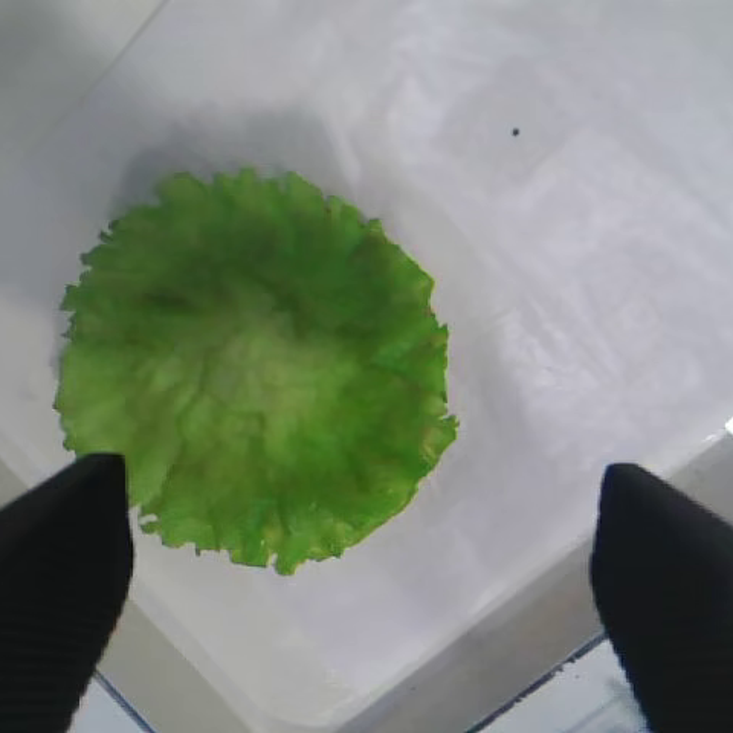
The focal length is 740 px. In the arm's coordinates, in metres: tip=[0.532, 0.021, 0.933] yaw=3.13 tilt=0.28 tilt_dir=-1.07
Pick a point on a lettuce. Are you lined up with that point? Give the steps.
Lettuce: pixel (255, 351)
Where the gripper would land: (415, 386)
Offset right in the picture ~ -0.047 m
Offset up in the picture ~ 0.009 m
Picture right, in the arm's axes = (cos(yaw), sin(yaw)) = (cos(3.13), sin(3.13)) = (-1.000, 0.012)
Picture up, in the arm's axes = (-sin(yaw), cos(yaw)) = (-0.012, -1.000)
Move = offset right * picture right + offset up * picture up = -0.047 * (-1.000, 0.012) + 0.009 * (-0.012, -1.000) = (0.047, -0.010) m
Target = tip + move = (0.532, 0.021) + (0.047, -0.010) = (0.579, 0.011) m
Length of the move = sqrt(0.047**2 + (-0.010)**2) = 0.048 m
Lined up (within 0.02 m)? 0.048 >= 0.02, so no
